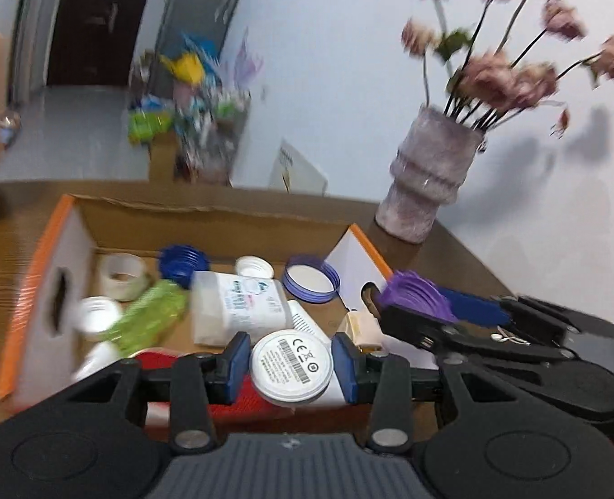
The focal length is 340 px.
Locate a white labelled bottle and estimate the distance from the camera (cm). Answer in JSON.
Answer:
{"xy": [242, 306], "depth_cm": 27.7}

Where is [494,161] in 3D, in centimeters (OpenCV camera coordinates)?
(41.6, -19.5, 65.1)

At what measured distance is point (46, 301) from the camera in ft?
0.610

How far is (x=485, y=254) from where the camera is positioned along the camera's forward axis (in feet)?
2.232

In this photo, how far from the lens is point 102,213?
29.5 centimetres

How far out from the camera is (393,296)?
0.197 meters

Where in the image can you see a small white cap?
(254, 267)

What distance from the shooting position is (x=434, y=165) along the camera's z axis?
0.522 metres

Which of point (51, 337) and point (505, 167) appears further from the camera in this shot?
point (505, 167)

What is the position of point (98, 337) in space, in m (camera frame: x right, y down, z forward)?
(-0.168, 0.071, 0.230)

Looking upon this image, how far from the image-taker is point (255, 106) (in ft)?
5.857

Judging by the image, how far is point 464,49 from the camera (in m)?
0.358

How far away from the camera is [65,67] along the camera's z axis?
3019 millimetres

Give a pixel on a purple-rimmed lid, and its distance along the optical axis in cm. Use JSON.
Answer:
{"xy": [310, 279], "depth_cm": 40.2}

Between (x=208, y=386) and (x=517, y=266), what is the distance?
2.293 feet

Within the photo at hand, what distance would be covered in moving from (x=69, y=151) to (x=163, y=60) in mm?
994

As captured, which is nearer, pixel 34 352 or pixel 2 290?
pixel 34 352

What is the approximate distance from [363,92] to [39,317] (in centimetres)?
111.3

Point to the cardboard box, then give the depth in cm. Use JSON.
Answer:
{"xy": [86, 220], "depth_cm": 29.2}

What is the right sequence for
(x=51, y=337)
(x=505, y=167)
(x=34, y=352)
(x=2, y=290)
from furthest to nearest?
(x=505, y=167) > (x=2, y=290) > (x=51, y=337) > (x=34, y=352)

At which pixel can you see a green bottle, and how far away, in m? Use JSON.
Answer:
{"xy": [149, 315], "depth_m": 0.257}

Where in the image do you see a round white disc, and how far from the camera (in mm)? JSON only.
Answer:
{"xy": [292, 367], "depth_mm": 127}

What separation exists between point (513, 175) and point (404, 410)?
713 millimetres
